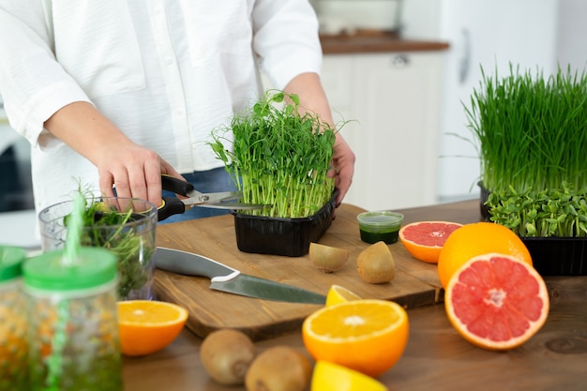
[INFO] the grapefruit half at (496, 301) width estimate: 0.4 ft
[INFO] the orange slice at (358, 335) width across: 0.2 ft
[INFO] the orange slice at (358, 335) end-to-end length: 0.3 ft
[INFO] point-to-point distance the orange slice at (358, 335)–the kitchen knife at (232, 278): 0.9 ft
